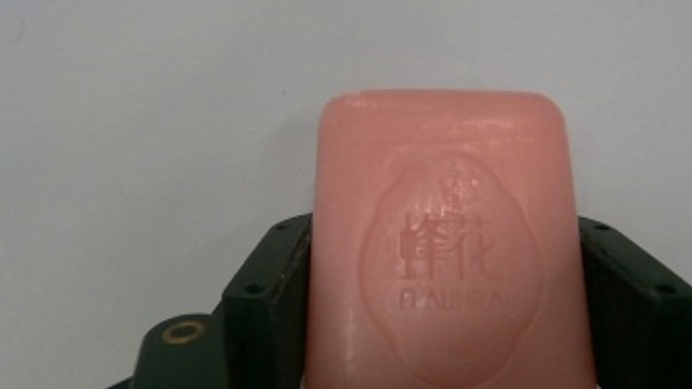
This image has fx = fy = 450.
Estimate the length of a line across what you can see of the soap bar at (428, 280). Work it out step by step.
Physical span ≈ 4.9 cm
Edges: (311, 280), (581, 280)
Span in pixels = 581 - 311 = 270 px
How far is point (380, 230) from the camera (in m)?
0.080
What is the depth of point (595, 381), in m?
0.079
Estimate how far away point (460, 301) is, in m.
0.077
